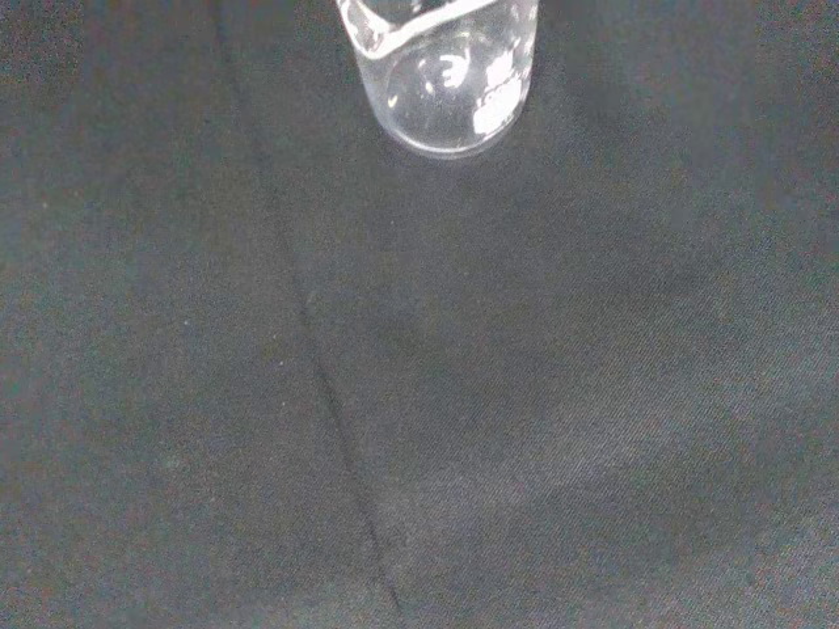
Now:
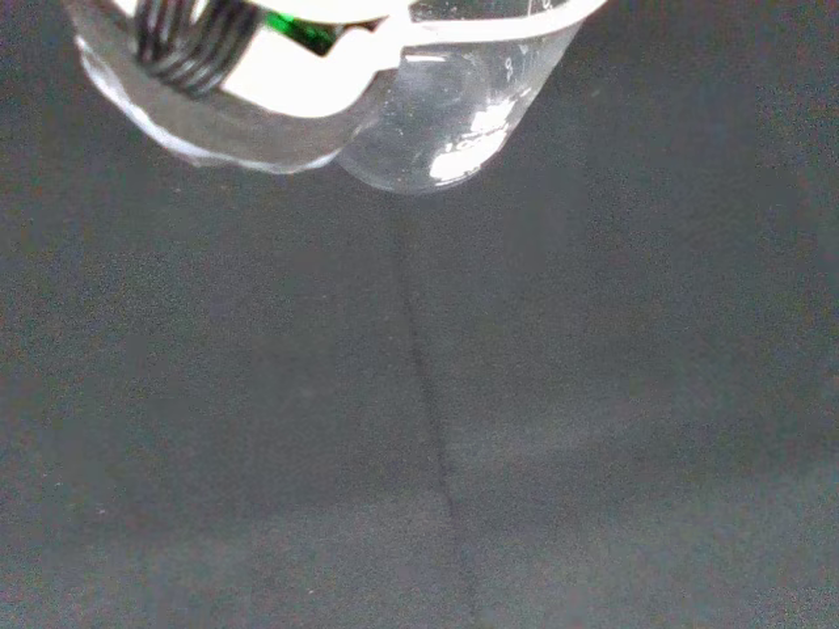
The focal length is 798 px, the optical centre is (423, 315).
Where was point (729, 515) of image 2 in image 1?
out of view
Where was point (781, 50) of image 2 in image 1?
out of view
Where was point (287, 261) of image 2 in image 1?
[127, 283]
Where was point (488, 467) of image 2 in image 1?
[447, 531]
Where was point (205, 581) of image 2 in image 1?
out of view
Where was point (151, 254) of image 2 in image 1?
out of view
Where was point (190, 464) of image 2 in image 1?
[21, 588]
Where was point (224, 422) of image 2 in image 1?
[60, 523]
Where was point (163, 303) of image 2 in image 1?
out of view
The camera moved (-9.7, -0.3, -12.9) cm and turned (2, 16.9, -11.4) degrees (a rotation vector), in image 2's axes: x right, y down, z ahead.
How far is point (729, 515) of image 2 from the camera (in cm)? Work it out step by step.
In image 1: out of view, so can't triangulate
Depth by eye ~ 36.3 cm
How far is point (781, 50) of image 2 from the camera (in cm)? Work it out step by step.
In image 1: out of view, so can't triangulate
Depth by eye ~ 44.5 cm
